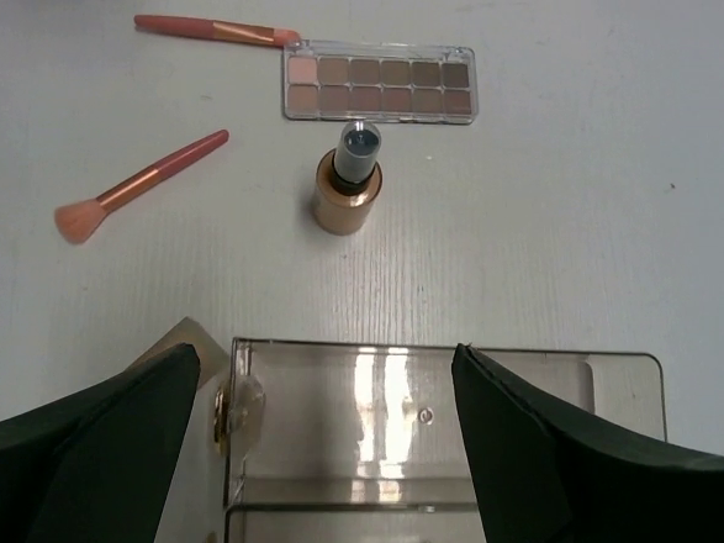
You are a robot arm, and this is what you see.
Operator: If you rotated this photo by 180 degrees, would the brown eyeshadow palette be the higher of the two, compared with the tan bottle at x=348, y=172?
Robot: No
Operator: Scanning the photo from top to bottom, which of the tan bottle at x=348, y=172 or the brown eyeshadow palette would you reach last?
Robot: The tan bottle
